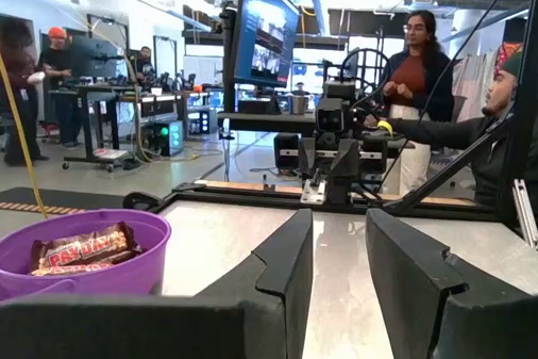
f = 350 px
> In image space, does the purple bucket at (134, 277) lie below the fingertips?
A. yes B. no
A. yes
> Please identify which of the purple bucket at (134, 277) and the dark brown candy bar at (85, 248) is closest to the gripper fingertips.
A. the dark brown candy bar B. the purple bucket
B. the purple bucket
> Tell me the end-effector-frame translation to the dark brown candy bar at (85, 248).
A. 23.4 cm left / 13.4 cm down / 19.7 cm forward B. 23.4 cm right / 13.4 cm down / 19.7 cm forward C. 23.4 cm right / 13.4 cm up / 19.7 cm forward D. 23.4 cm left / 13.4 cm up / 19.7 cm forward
A. 23.4 cm left / 13.4 cm down / 19.7 cm forward
